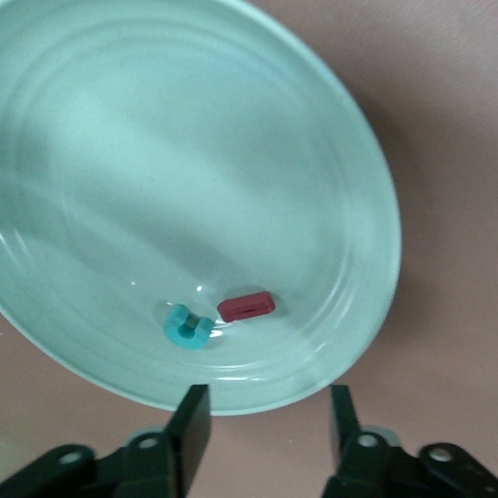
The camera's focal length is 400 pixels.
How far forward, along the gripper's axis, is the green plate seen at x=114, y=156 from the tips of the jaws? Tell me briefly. The approach-axis offset between the TCP and the green plate seen at x=114, y=156 is 0.8in.
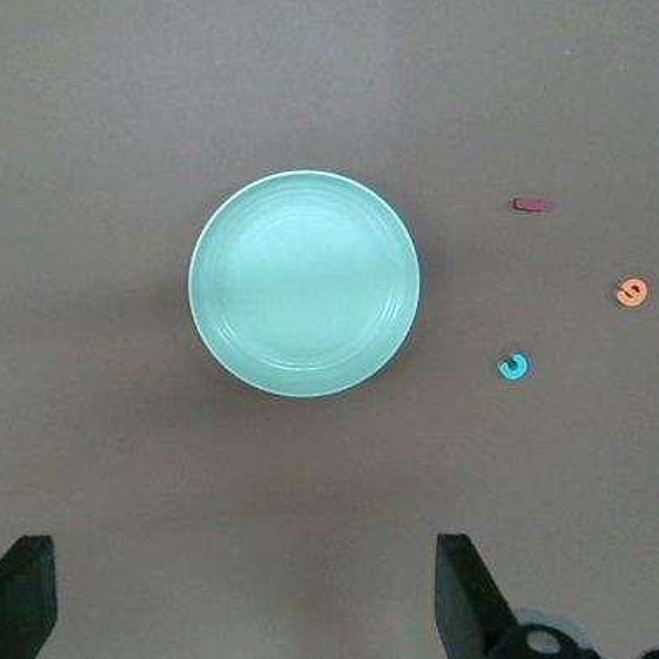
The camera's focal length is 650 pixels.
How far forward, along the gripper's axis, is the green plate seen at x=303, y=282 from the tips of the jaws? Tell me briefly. The approach-axis offset between the TCP and the green plate seen at x=303, y=282 is 16.4in.
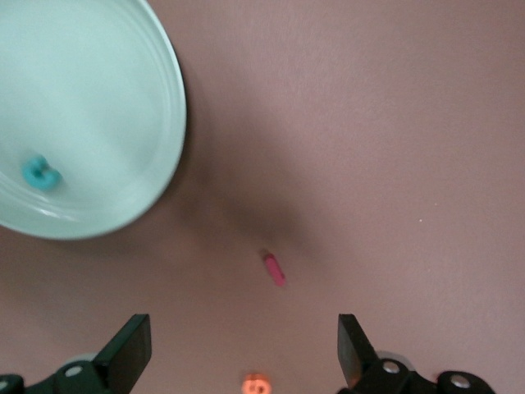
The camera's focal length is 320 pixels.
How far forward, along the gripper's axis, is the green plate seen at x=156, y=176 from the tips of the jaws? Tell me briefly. The approach-axis offset between the TCP and the green plate seen at x=156, y=176 is 3.0in.
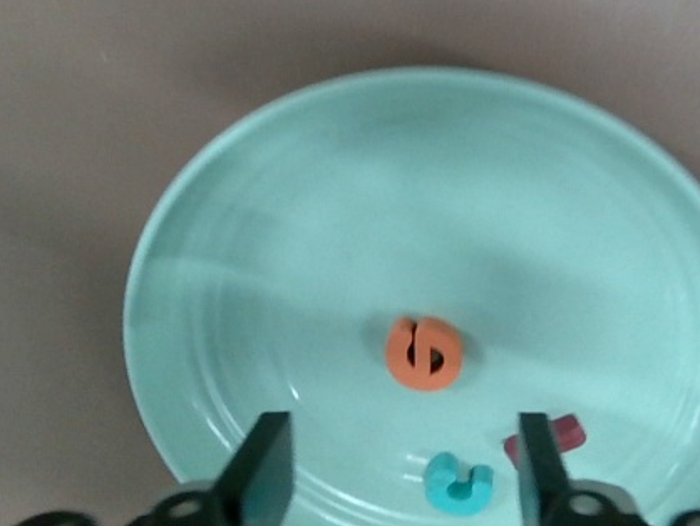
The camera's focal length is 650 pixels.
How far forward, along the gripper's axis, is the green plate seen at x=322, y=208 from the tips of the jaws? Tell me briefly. The approach-axis offset between the TCP and the green plate seen at x=322, y=208 is 1.9in.
